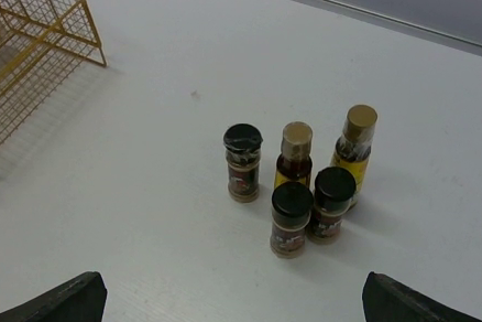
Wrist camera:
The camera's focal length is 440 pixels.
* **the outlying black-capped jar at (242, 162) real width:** 4 centimetres
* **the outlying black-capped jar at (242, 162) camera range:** 47 centimetres
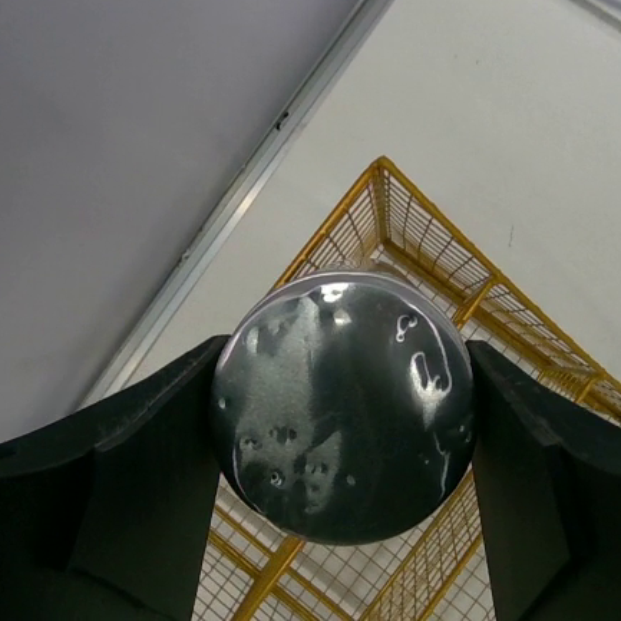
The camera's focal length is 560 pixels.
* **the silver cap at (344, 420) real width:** 5 centimetres
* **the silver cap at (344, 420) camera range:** 11 centimetres
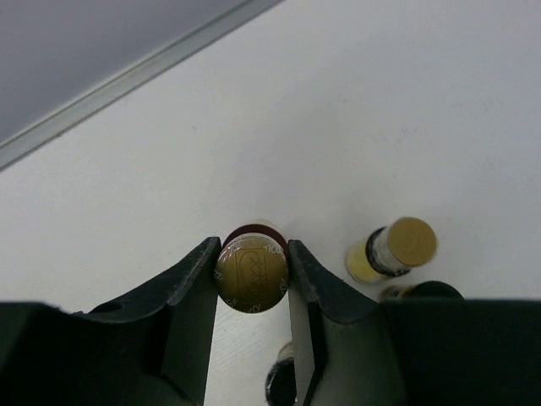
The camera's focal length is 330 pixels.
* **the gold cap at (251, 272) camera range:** 12 centimetres
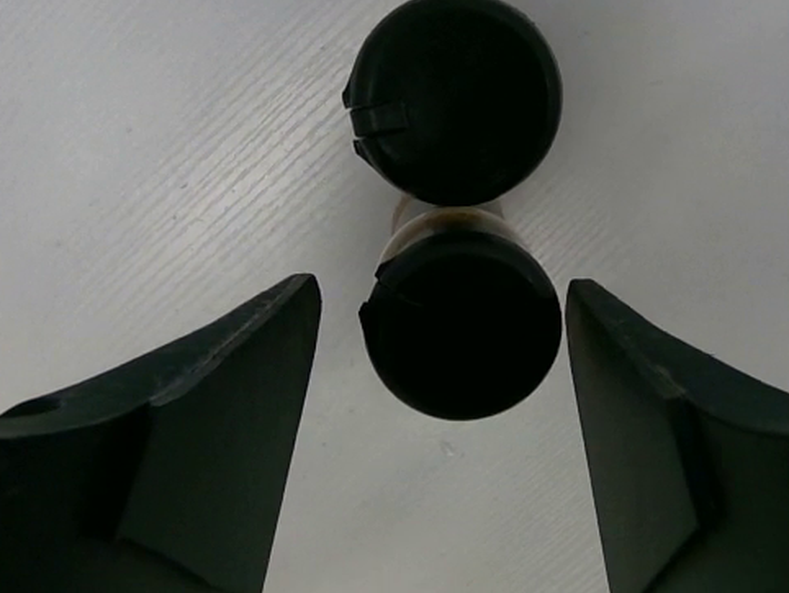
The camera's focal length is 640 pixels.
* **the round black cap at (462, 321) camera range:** 13 centimetres
